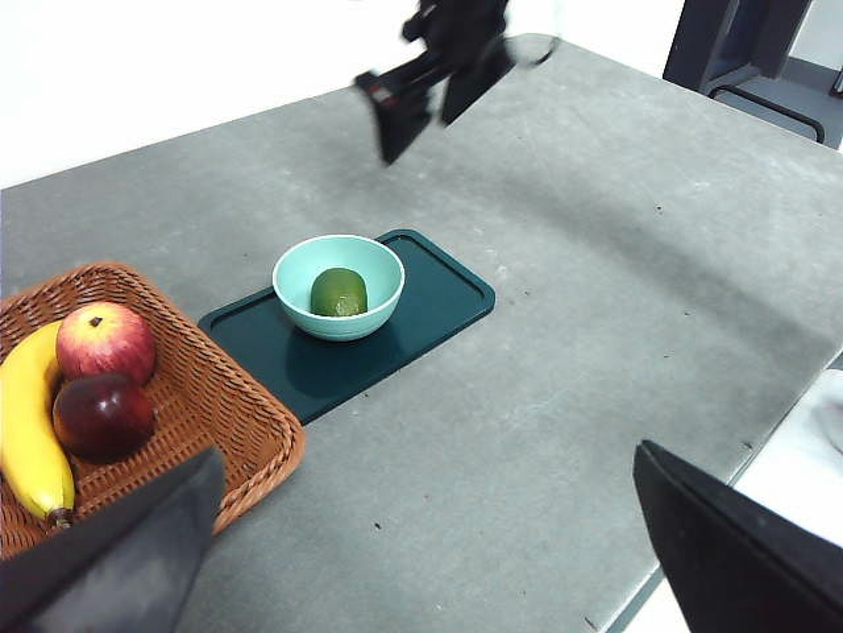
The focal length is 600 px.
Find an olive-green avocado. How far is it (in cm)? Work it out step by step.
Location: (337, 292)
Endpoints: (311, 292), (365, 292)
Apparent span = 365 − 311 = 54 px
Actual span ≈ 5.0 cm
Distance = focal length × actual span ÷ apparent span = 600 × 5.0 ÷ 54 = 55.6 cm
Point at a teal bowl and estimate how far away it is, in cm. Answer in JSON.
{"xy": [306, 271], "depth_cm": 57.8}
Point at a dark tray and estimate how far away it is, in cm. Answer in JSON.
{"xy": [435, 305], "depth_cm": 60.9}
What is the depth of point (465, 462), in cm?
48.4
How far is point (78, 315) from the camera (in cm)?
46.5
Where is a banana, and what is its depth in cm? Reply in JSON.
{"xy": [28, 421], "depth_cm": 43.0}
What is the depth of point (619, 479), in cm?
48.2
